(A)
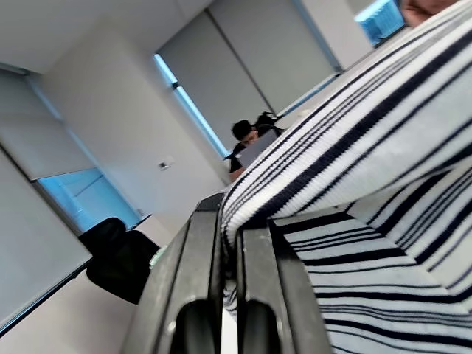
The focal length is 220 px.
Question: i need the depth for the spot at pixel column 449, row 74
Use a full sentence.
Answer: The spot at pixel column 449, row 74 sits about 2.3 inches away.

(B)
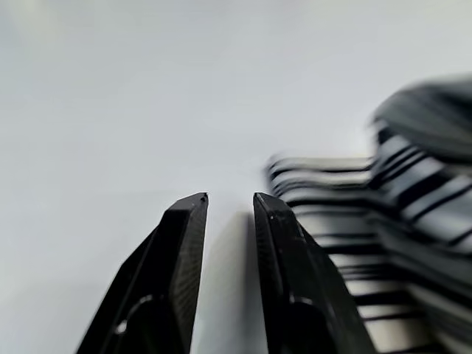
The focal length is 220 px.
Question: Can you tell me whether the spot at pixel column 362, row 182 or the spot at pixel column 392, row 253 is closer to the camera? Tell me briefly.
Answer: Closer: the spot at pixel column 392, row 253

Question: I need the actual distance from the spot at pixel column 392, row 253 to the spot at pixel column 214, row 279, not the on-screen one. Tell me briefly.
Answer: It comes to 2.9 inches.

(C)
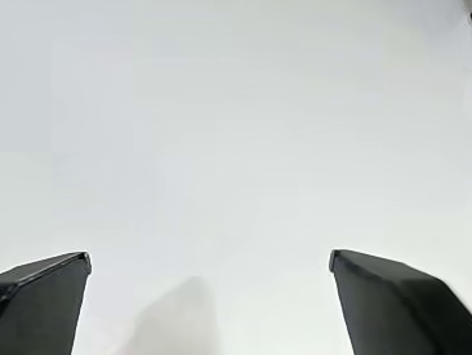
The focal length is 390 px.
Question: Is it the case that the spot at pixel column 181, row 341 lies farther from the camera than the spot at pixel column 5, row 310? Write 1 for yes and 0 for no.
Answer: 1

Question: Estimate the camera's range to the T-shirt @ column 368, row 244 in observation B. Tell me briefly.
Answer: Roughly 3.7 inches.

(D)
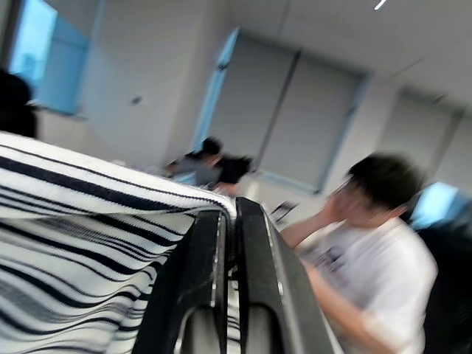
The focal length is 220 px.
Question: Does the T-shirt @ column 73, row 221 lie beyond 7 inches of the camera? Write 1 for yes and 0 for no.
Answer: 0

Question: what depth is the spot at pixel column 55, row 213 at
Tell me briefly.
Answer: Roughly 3.2 inches.

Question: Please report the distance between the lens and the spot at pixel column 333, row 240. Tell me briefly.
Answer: That's 32.6 inches.

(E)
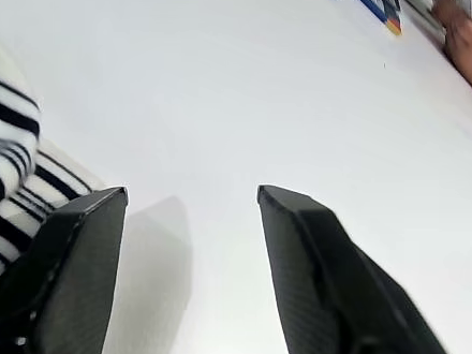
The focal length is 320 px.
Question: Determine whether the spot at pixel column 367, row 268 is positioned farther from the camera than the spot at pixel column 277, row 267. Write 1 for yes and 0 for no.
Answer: 0

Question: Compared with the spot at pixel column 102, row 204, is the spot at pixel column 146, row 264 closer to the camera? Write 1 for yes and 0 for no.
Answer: 0

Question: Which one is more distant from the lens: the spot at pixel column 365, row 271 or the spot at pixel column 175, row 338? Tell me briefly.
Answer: My answer is the spot at pixel column 175, row 338.

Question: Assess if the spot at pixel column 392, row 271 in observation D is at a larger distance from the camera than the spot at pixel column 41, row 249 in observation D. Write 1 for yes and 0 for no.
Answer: 1

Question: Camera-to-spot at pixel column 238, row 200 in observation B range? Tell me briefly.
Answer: Approximately 4.5 inches.

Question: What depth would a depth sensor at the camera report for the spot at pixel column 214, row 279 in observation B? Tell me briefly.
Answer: It's 3.6 inches away.

